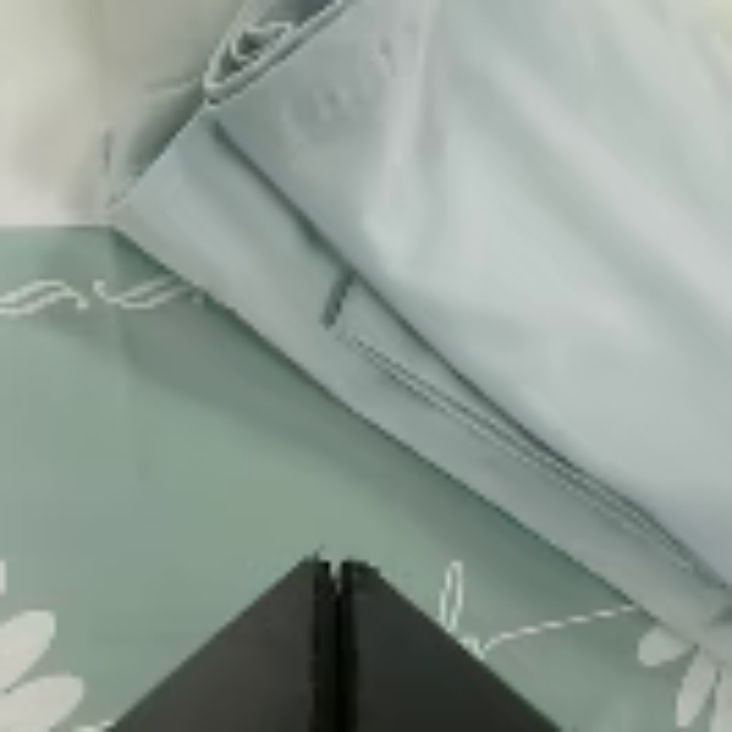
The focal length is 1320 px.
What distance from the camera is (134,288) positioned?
1.185 feet

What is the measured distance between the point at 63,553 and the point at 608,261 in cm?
21.4

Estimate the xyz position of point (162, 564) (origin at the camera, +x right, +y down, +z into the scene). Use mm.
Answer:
(-55, 54, 358)

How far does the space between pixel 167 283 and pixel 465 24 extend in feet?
0.451

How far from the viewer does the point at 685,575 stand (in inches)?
18.19

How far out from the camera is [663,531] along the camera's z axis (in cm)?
45.9

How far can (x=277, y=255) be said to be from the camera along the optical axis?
386 millimetres

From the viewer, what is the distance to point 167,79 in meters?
0.371

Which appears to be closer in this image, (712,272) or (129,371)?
(129,371)

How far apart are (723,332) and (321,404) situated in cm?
17.2

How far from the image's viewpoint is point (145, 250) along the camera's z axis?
363mm

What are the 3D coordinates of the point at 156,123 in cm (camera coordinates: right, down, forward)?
(-5.8, -6.7, 36.8)

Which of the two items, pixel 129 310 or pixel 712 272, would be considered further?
pixel 712 272

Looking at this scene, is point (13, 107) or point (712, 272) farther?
point (712, 272)

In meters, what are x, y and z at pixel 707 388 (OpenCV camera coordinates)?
(0.122, 0.008, 0.475)

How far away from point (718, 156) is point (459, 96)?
0.118 m

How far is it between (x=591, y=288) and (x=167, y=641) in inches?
7.43

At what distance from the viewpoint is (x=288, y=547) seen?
1.245 feet

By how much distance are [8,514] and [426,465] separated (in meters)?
0.131

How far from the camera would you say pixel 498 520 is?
1.379ft

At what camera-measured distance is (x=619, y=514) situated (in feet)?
1.470
